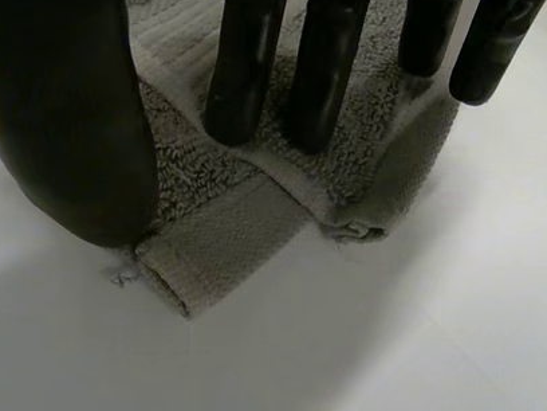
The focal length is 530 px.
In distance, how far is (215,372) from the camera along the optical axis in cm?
21.9

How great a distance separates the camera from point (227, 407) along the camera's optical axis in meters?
0.213

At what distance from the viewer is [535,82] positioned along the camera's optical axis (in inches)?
16.52

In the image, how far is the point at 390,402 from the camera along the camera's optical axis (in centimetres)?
23.3

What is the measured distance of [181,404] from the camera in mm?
210

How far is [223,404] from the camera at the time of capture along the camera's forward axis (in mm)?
213

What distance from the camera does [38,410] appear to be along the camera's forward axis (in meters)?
0.198

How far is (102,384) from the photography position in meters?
0.207

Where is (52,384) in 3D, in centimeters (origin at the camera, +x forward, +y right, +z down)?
(20.3, -8.6, 7.0)

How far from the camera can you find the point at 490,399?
0.252 meters
